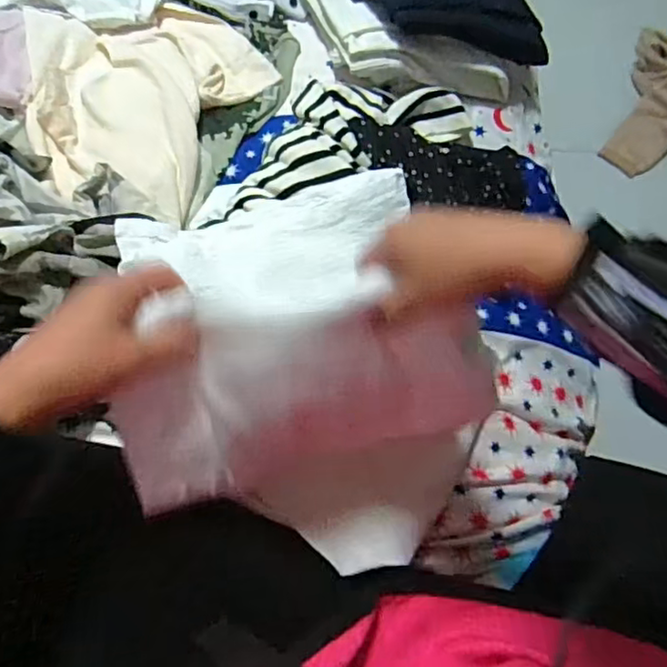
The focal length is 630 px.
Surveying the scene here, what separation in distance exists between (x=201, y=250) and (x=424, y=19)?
1.299ft

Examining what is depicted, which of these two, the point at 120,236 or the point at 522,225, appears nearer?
the point at 522,225

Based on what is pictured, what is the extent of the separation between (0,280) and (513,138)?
23.63 inches

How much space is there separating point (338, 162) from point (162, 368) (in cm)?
28.4

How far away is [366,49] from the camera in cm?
67.8

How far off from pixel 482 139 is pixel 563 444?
36.5cm

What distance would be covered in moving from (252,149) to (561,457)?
1.486ft

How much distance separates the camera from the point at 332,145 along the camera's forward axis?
0.59 m

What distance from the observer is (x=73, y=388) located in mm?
328

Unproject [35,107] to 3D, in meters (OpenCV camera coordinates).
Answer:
(-0.317, -0.240, 0.641)

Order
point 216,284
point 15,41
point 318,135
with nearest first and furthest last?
1. point 216,284
2. point 318,135
3. point 15,41

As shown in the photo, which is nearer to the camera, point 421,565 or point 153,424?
point 153,424

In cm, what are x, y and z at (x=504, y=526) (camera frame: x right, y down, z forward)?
(14.9, 16.3, 59.5)

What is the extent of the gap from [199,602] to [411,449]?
21.1cm

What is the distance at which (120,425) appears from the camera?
1.289 feet

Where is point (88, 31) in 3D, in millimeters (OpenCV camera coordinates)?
(-306, -375, 735)

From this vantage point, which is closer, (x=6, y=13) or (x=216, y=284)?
(x=216, y=284)

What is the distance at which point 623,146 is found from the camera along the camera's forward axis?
1.46 meters

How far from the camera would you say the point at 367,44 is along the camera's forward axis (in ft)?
2.23

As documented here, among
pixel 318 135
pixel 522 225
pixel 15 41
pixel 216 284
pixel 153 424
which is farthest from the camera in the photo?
pixel 15 41

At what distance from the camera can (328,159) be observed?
0.58 meters

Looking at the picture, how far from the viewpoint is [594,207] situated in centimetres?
230.9

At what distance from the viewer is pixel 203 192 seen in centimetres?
65.0
